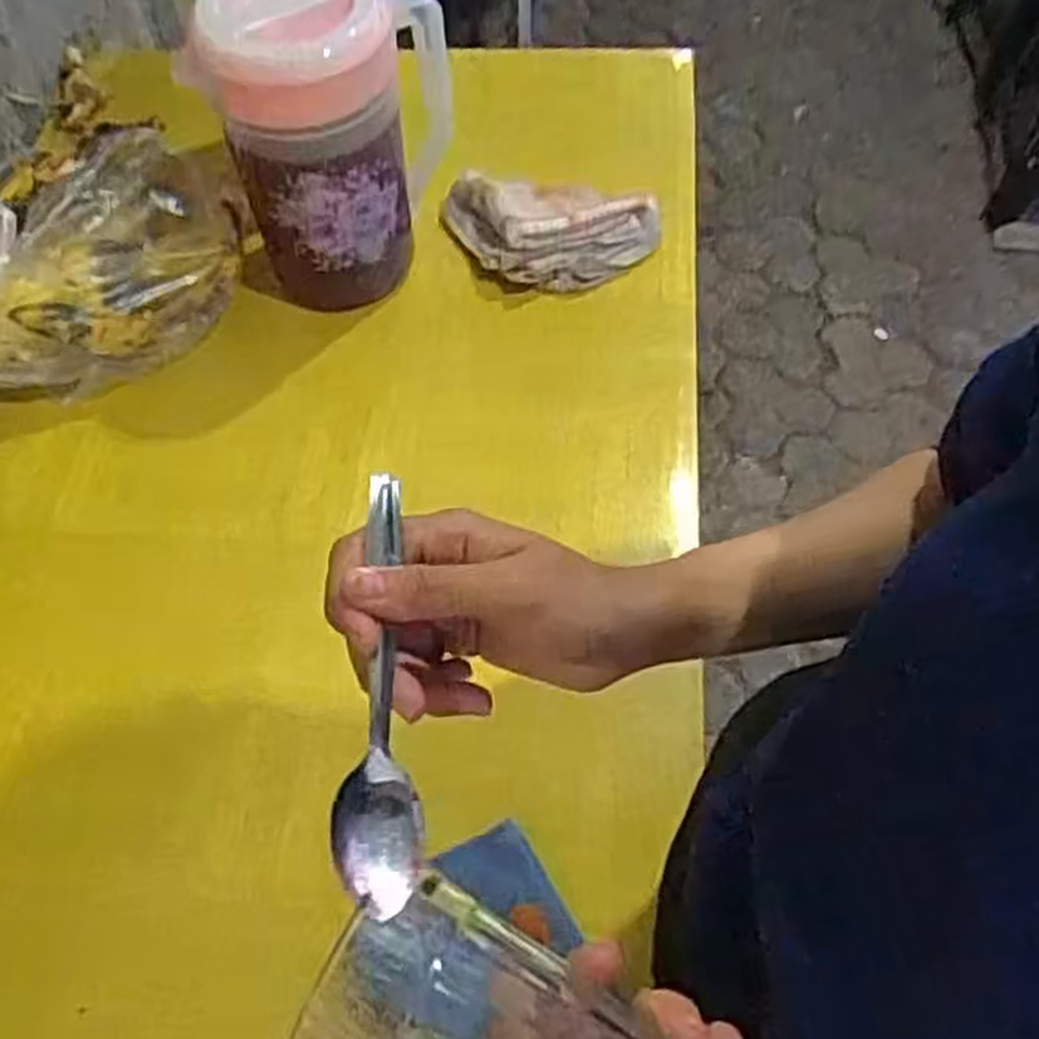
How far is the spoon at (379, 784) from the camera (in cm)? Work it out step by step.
Edges: (379, 473), (376, 920)
Real size across the line of sight ~ 14.2 cm
Size in pixels = sqrt((379 - 376)**2 + (920 - 473)**2) = 447 px
Focal length ~ 1010 px
Distance = focal length * real size / size in pixels = 1010 * 14.2 / 447 = 32.1 cm
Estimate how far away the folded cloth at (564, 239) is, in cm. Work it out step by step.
Edges: (442, 216), (660, 244)
Real size across the line of sight ~ 17.3 cm
Size in pixels = sqrt((660 - 442)**2 + (244 - 216)**2) = 220 px
Distance = focal length * real size / size in pixels = 1010 * 17.3 / 220 = 79.4 cm
